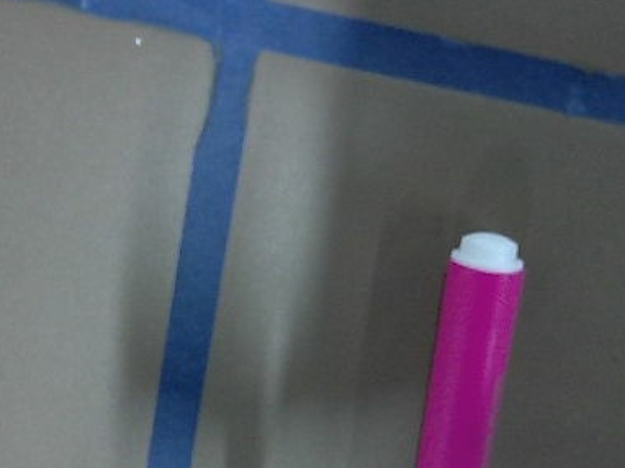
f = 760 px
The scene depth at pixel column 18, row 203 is 16.7 cm.
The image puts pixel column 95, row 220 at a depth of 16.6 cm.
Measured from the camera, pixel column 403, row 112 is 15.9 cm away.
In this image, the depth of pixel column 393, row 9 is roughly 15.6 cm.
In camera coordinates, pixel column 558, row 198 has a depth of 16.1 cm.
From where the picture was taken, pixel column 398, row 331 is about 16.7 cm away.
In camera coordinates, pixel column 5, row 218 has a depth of 16.7 cm.
